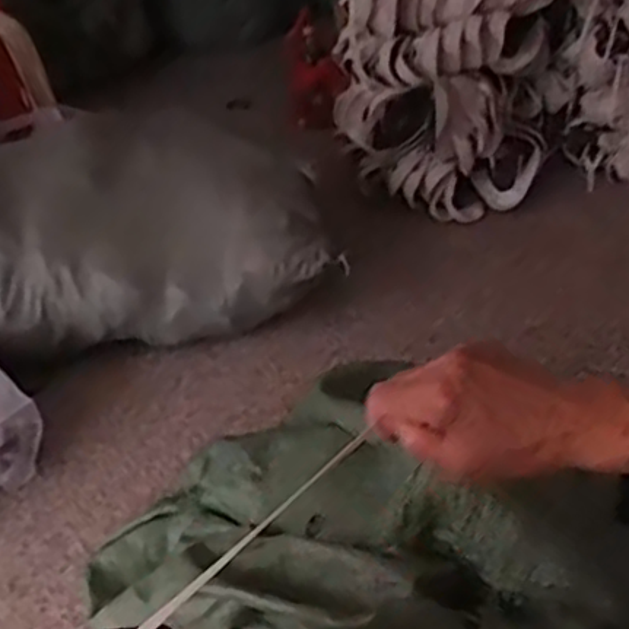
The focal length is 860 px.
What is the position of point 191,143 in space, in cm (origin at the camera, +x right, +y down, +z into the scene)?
(-20.0, -27.6, 148.9)

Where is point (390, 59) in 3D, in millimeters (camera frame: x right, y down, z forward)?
(146, -474, 1697)

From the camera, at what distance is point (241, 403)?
4.430 feet

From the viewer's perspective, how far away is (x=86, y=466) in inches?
49.81

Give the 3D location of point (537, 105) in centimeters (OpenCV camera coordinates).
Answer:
(45.8, -41.9, 180.5)

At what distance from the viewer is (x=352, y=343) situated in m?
1.453

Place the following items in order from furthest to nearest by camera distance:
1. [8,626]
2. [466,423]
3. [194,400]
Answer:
[194,400] → [8,626] → [466,423]

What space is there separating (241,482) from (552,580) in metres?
0.407

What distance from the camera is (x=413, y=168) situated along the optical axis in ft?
5.734

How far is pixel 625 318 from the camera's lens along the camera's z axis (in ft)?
4.513

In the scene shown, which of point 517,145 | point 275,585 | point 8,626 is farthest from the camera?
point 517,145

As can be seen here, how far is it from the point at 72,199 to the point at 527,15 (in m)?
0.837

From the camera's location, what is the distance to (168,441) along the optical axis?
1299mm

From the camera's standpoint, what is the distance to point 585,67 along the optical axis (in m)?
1.710

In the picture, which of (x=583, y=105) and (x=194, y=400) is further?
(x=583, y=105)

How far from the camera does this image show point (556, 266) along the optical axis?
170.4 cm

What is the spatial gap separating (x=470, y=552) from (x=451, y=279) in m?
0.784

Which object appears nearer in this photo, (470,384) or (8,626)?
(470,384)

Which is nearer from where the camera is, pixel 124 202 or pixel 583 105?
pixel 124 202

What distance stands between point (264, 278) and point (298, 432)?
445 mm

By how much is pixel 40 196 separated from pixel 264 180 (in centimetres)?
36.4

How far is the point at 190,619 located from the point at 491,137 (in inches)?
46.56

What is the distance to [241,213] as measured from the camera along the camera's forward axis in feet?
4.680
